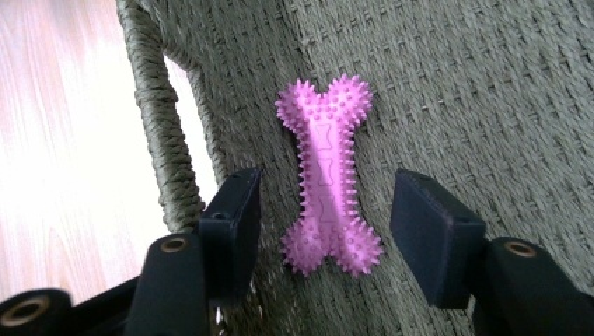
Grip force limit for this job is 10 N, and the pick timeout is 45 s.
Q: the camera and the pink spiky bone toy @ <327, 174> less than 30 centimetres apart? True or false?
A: True
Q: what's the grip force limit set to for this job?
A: The grip force limit is 10 N.
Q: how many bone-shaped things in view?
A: Just one
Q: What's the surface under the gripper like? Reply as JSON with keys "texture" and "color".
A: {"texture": "woven", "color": "grey-green"}
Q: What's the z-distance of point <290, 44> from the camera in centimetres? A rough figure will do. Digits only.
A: 22
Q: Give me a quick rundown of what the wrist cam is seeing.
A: A pink bone-shaped toy covered in little spikes is lying on a woven grey-green surface, between two black gripper fingers. Off to the left, past the rope-like edge of the weave, there's a pale wood-look floor.
